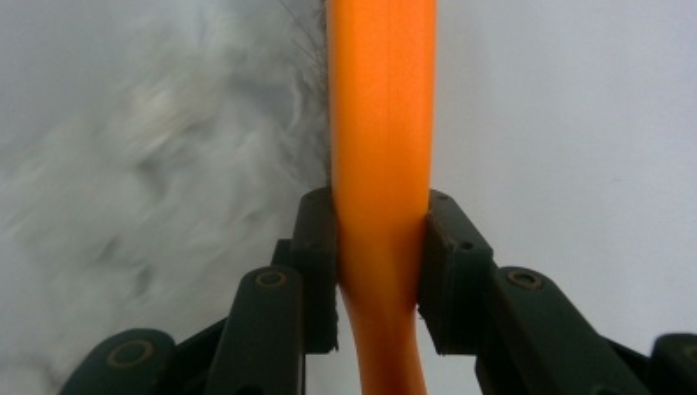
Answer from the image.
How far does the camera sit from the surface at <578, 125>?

17.9 cm

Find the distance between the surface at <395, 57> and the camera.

8.0 cm

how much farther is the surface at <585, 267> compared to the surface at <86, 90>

4.9 cm

